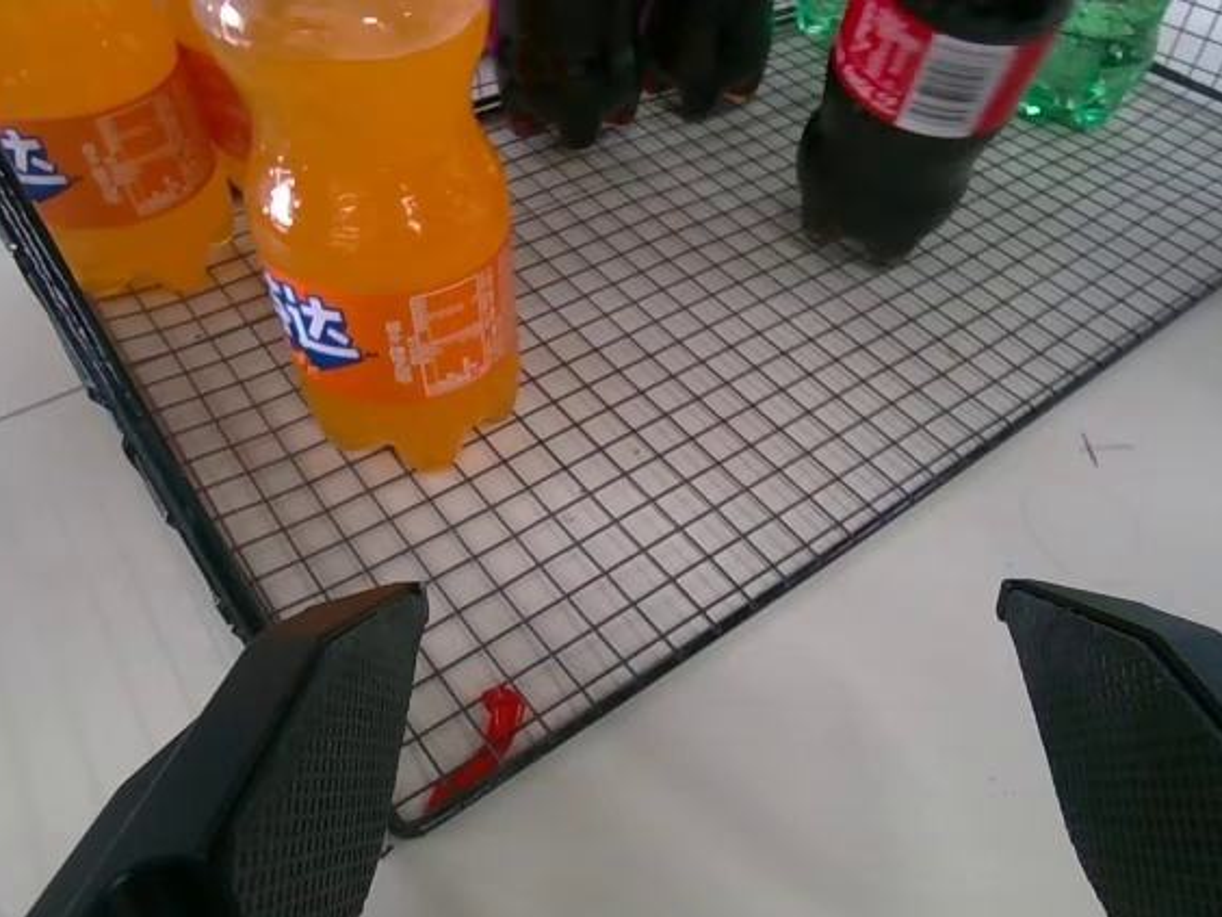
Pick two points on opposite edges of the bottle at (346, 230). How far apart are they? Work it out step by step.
Real size ≈ 5.7 cm
Edges: (256, 241), (508, 213)
Size in pixels = sqrt((508 - 256)^2 + (241 - 213)^2) = 254 px
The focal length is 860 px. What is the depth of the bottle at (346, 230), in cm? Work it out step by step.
Distance = focal length * real size / size in pixels = 860 * 5.7 / 254 = 19.3 cm
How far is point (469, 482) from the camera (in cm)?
24.9
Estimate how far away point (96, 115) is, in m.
0.23
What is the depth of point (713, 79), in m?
0.35
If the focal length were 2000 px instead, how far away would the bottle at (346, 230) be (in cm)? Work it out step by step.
Distance = focal length * real size / size in pixels = 2000 * 5.7 / 254 = 44.9 cm
